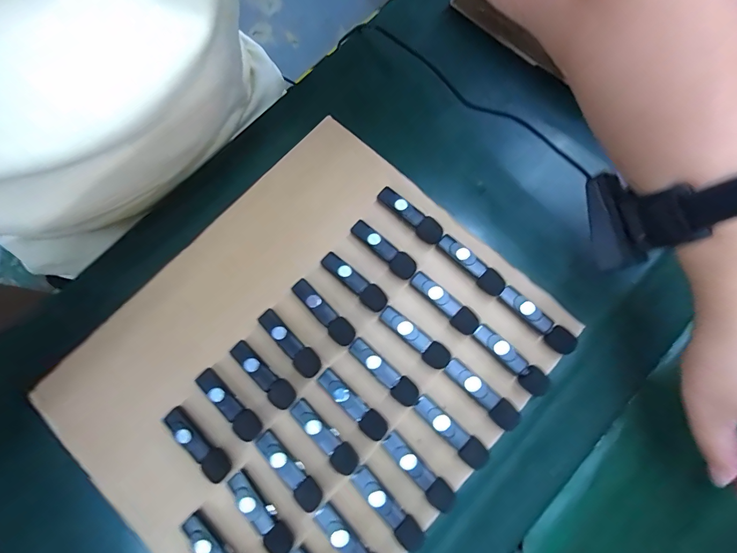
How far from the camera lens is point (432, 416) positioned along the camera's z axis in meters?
0.274

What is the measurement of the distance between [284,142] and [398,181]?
0.126 metres

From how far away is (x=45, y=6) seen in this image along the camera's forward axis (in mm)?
167

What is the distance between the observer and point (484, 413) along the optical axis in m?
0.280

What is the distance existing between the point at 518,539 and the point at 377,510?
0.371 ft

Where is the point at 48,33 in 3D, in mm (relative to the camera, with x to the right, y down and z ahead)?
(-150, -114, 172)

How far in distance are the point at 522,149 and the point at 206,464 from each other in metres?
0.354

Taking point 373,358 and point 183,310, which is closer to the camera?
point 373,358

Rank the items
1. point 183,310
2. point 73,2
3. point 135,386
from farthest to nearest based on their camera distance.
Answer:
1. point 183,310
2. point 135,386
3. point 73,2

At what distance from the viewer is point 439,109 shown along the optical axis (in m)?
0.342

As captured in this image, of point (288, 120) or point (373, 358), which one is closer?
point (373, 358)

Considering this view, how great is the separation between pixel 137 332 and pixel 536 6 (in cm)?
38.8

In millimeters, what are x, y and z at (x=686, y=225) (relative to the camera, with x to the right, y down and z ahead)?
(180, -29, 207)

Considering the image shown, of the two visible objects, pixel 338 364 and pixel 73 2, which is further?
pixel 338 364

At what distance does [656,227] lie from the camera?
0.726 feet

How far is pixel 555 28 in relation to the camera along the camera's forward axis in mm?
215

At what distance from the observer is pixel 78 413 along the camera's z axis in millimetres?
293

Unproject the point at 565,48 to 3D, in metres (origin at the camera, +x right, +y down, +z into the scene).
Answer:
(0.118, -0.137, 0.220)

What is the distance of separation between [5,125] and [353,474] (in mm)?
289

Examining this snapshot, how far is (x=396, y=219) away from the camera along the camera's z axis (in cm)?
32.7

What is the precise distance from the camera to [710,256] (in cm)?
19.9

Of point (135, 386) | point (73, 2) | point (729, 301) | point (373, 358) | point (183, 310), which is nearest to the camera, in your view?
point (73, 2)

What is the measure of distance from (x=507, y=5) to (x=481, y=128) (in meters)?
0.110
